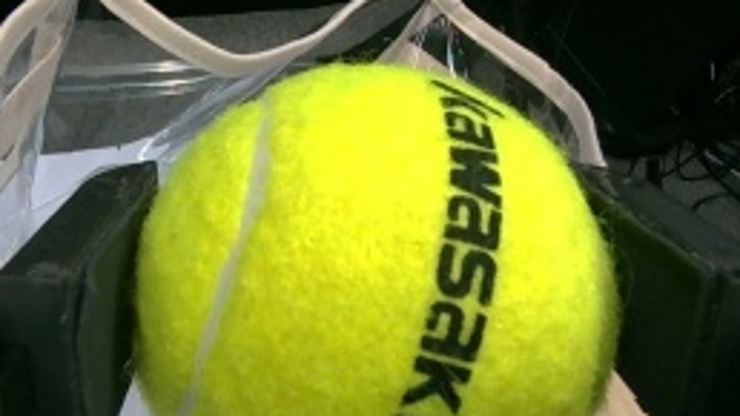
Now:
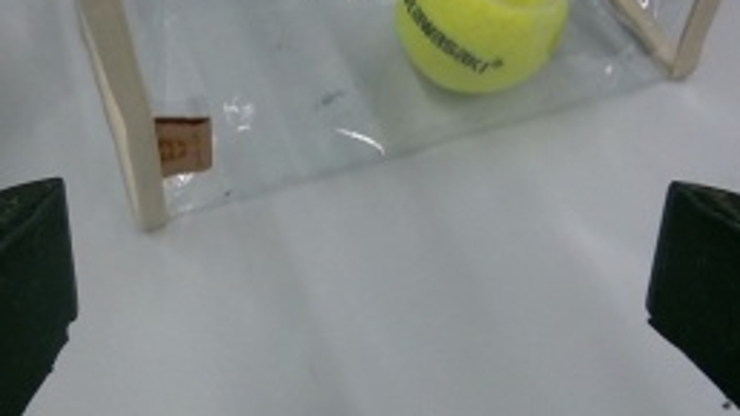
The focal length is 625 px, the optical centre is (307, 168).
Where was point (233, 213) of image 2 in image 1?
out of view
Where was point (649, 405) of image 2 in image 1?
out of view
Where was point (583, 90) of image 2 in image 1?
out of view
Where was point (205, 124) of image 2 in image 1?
out of view
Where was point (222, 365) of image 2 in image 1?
out of view
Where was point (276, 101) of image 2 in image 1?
out of view
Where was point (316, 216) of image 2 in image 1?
out of view
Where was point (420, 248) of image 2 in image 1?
out of view
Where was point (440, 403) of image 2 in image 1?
out of view
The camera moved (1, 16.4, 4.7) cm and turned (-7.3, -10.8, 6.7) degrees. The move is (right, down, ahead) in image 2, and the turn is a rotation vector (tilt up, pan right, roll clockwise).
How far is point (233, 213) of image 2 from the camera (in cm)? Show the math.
In image 1: out of view, so can't triangulate
Depth ≈ 23.9 cm
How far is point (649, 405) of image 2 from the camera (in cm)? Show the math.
In image 1: out of view, so can't triangulate
Depth ≈ 20.5 cm
